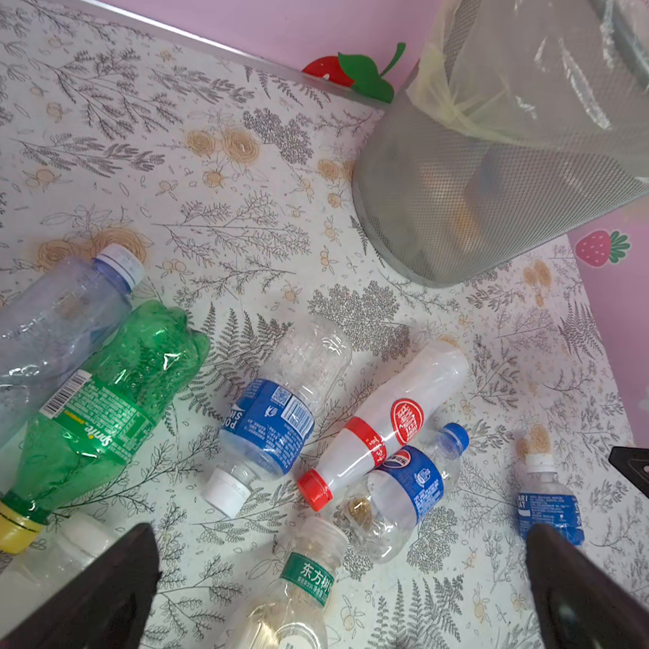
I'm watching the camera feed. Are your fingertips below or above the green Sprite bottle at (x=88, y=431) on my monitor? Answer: In the photo, the fingertips are below the green Sprite bottle at (x=88, y=431).
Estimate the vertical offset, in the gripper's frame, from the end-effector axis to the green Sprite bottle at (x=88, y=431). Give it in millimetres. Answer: Move 66 mm down.
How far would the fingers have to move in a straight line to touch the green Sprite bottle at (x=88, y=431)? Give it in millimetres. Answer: Distance is 203 mm.
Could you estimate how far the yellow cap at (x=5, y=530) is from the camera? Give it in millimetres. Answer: Depth: 211 mm.
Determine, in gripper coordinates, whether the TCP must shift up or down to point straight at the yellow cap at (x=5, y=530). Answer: It's down.
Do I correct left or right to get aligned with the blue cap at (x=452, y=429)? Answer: Confirmed: right.
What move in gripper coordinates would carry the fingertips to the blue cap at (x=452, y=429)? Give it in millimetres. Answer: Shift 117 mm right, 179 mm down and 248 mm forward.
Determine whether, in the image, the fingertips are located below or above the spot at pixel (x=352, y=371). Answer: In the image, the fingertips are below the spot at pixel (x=352, y=371).
